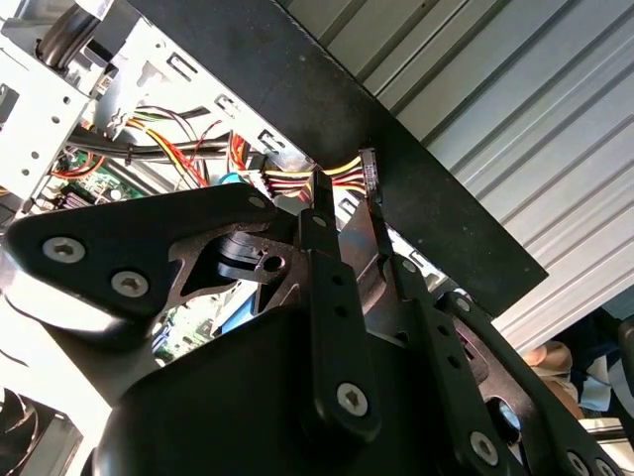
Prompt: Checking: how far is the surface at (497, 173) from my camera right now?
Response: I'd estimate 36.0 centimeters.

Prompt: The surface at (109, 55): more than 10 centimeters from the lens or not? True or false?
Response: True.

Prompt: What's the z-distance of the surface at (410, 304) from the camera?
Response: 10.3 centimeters, roughly.

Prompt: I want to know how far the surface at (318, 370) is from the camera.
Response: About 6.7 centimeters from the camera.

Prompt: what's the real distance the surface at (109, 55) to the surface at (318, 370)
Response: It comes to 14.3 centimeters.

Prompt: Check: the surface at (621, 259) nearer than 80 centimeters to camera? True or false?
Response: True.

